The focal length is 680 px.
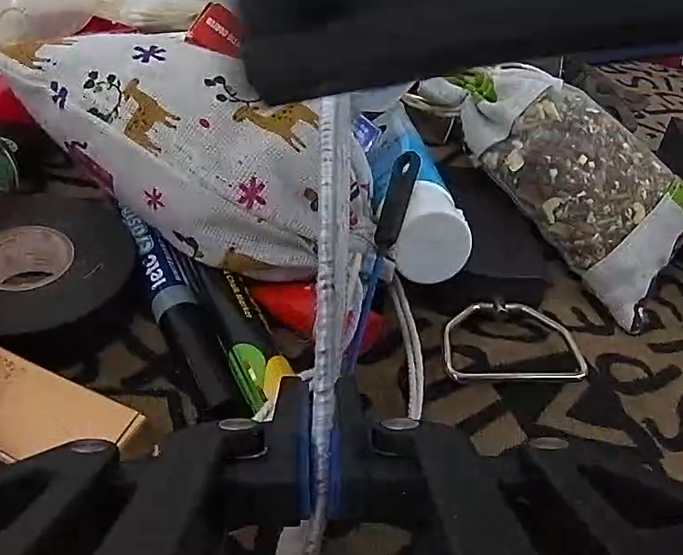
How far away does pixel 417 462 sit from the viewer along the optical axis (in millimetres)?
99

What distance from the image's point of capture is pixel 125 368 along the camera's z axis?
192 mm

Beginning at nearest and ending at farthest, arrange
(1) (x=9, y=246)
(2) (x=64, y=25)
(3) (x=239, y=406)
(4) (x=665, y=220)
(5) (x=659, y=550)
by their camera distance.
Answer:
(5) (x=659, y=550) < (3) (x=239, y=406) < (1) (x=9, y=246) < (4) (x=665, y=220) < (2) (x=64, y=25)

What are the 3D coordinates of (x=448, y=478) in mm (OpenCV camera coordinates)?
(14, 27, 89)

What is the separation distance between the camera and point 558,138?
10.72 inches

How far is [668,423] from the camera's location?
8.15 inches

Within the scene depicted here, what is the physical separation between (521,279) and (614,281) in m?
0.036

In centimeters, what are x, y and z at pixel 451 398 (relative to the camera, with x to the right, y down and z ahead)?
(3.3, 3.7, 20.6)

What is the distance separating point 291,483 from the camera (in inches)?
3.85

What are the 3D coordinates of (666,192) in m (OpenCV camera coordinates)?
(0.127, -0.032, 0.247)

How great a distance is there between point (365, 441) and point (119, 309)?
122 mm

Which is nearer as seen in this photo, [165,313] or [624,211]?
[165,313]

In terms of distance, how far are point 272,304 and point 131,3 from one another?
36.7cm

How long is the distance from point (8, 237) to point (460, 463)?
0.178 m

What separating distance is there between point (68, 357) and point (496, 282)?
14.7cm

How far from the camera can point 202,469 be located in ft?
0.294

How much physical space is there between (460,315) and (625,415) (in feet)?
0.217

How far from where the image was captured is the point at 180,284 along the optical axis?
0.667 ft

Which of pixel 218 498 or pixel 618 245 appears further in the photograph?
pixel 618 245

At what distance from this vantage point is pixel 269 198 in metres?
0.202

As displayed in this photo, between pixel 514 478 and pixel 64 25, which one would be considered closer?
pixel 514 478

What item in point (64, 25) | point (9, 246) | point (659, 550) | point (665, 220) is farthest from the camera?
point (64, 25)

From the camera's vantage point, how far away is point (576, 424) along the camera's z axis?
203 millimetres
